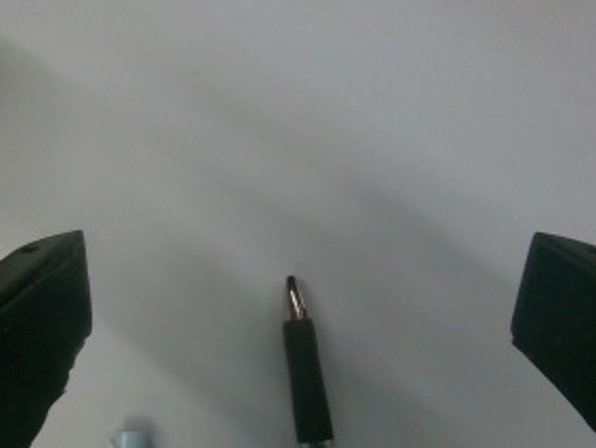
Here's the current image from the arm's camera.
I'm trying to tell which is farther from the camera, pixel (205, 61) or pixel (254, 352).
=> Pixel (205, 61).
Pixel (21, 302): more than 6 inches from the lens or not? (Y/N)
=> N.
which of pixel (126, 137) and pixel (226, 405) does the camera see from farther away
=> Pixel (126, 137).
Distance of pixel (134, 275) from the lens? Answer in inches. Round it.
=> About 6 inches.
What's the range from the camera to pixel (419, 122)? Answer in inches. Round it.
=> About 8 inches.
Now find how far pixel (205, 61) is from pixel (21, 302). Answer in inches. Round it.
=> About 6 inches.
